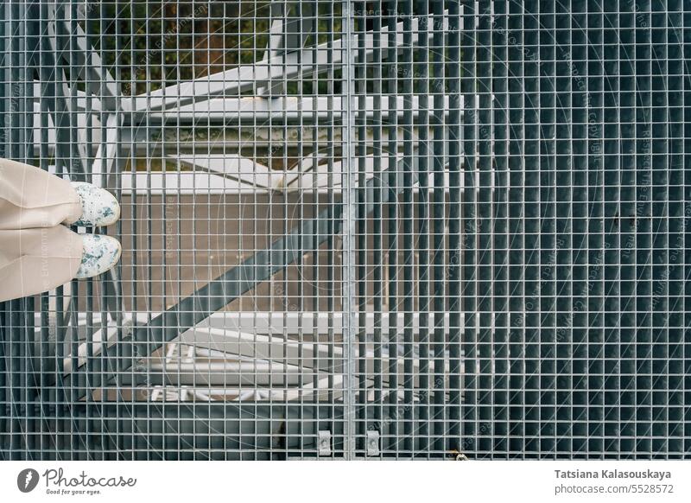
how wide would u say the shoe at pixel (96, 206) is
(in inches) 4.4 inches
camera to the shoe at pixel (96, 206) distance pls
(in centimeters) 139.2 centimeters
